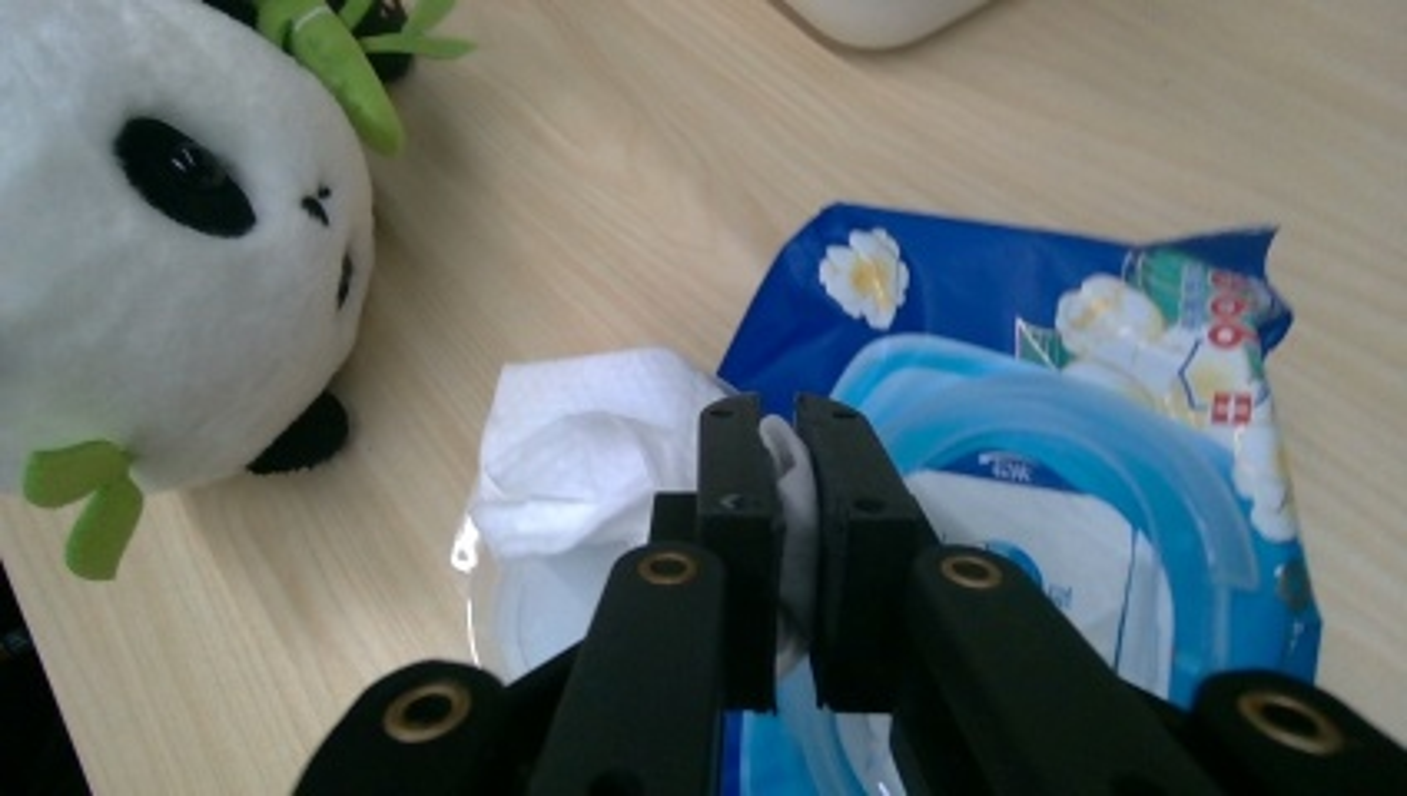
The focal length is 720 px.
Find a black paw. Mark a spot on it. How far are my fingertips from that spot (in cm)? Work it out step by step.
Where the fingertips would meet: pixel (759, 454), depth ≈ 11.2 cm
Black paw: pixel (306, 446), depth ≈ 21.0 cm
Forward = object depth − fingertip depth = 21.0 − 11.2 = 9.8 cm
Right of the fingertips ≈ -12.4 cm
Down from the fingertips ≈ 0.5 cm
Distance = √(forward² + right² + down²) = √(9.8² + (-12.4)² + 0.5²) = 15.8 cm
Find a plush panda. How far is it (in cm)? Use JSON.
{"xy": [187, 184], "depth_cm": 15.5}
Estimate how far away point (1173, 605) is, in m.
0.124
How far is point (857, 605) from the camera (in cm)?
7.8
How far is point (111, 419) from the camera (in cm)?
15.3
